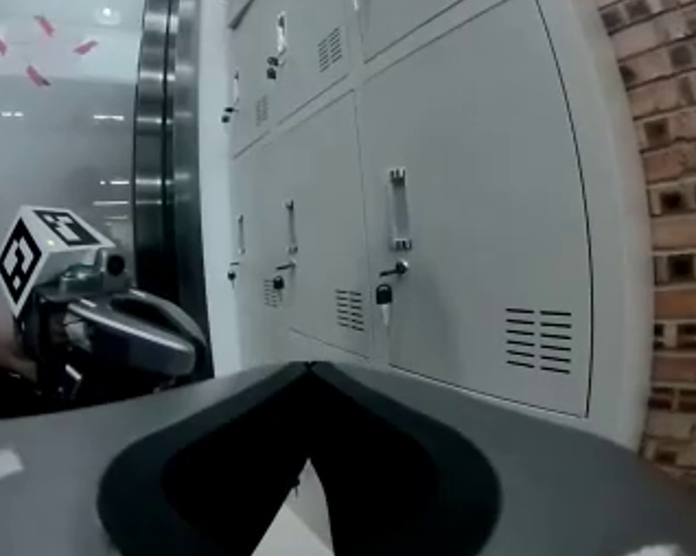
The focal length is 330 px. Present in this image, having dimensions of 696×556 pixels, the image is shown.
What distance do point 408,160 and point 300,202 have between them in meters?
0.283

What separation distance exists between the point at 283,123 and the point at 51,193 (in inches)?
33.94

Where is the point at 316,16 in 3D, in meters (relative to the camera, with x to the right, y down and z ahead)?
(-0.055, -0.517, 0.528)

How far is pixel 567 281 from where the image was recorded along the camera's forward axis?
0.984 feet

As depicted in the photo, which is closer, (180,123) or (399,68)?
(399,68)

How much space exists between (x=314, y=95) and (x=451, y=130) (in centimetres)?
32.7

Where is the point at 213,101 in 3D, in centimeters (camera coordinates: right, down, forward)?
(-43.0, -55.5, 90.1)

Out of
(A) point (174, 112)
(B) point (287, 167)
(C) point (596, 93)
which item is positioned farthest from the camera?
(A) point (174, 112)

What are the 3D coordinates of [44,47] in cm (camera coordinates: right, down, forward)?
(-109.6, -78.5, 71.6)

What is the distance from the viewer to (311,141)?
59.2 centimetres

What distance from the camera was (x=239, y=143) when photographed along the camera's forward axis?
0.862m

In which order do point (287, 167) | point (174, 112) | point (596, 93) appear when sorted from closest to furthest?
point (596, 93) → point (287, 167) → point (174, 112)

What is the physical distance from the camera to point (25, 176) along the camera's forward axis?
0.767 meters

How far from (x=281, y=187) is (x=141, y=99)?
2.402 ft

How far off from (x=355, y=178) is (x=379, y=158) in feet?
0.195

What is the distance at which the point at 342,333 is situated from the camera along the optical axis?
1.909 ft

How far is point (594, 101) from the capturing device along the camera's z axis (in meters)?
0.245

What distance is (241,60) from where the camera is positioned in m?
0.806

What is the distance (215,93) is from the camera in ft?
2.955

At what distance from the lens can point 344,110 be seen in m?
0.509

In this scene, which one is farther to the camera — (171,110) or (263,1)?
(171,110)

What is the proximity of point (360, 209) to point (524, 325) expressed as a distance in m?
0.290

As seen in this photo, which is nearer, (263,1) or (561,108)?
(561,108)
